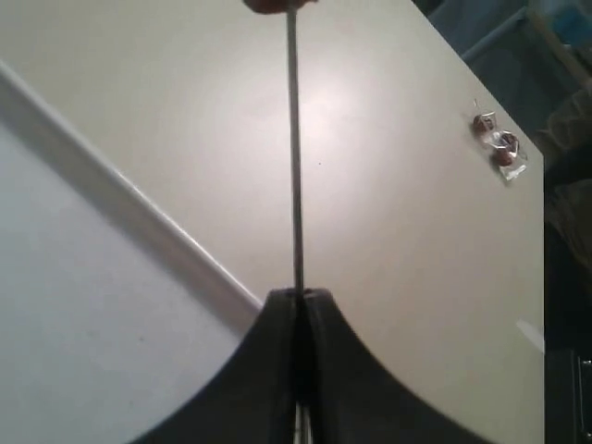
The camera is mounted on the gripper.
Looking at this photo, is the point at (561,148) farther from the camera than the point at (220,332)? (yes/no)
yes
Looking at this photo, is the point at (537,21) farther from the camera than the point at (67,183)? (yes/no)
yes
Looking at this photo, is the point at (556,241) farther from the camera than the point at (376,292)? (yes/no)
yes
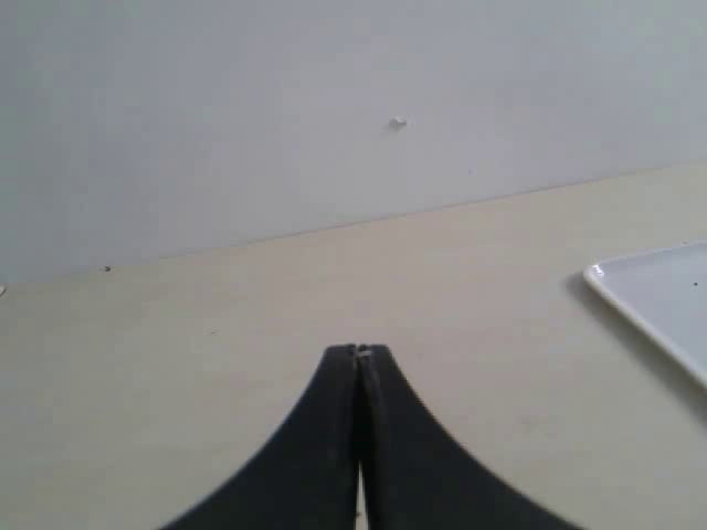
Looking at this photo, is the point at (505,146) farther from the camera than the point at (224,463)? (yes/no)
yes
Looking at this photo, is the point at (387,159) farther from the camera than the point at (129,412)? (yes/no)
yes
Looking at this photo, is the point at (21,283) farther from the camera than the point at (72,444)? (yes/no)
yes
